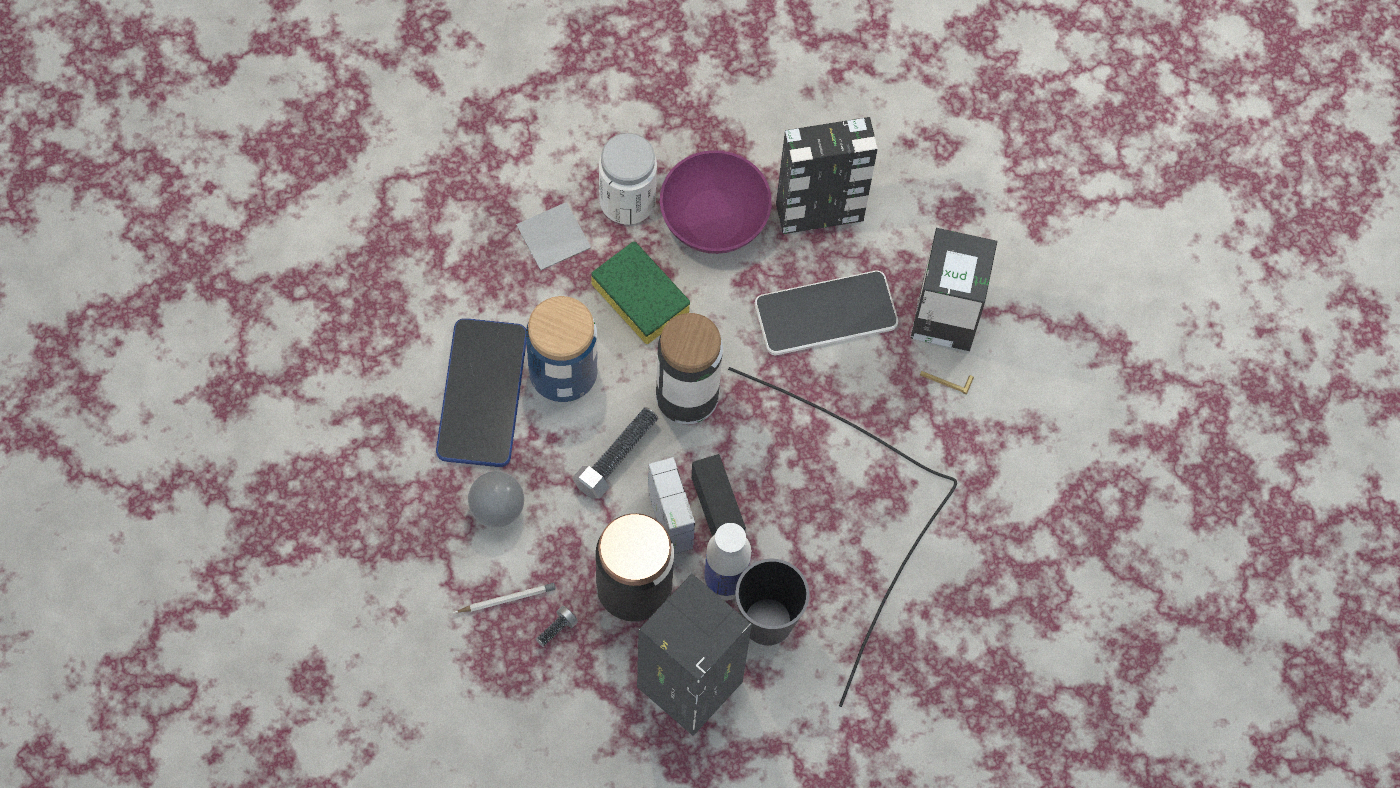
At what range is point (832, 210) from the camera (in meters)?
2.82

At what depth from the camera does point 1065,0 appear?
2973mm

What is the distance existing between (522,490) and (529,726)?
23.7cm

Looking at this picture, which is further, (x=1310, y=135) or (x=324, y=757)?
(x=1310, y=135)

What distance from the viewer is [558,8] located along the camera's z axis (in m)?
2.95

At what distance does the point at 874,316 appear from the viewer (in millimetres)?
2813

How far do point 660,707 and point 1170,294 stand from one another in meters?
0.70

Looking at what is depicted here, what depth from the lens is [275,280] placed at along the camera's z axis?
2817mm

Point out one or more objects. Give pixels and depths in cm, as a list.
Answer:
- phone (481,393): 276.7 cm
- ball (496,499): 267.4 cm

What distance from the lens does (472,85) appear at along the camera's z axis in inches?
114.61

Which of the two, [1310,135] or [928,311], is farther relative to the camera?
[1310,135]

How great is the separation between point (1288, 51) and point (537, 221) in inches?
33.43

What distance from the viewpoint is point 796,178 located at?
107.66 inches

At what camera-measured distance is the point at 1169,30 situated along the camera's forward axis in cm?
296.2

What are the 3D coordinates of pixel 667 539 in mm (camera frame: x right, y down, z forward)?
(-31, 140, 2590)

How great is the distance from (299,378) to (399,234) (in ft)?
0.63

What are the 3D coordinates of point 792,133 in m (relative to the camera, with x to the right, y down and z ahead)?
(0.093, -0.263, 2.710)
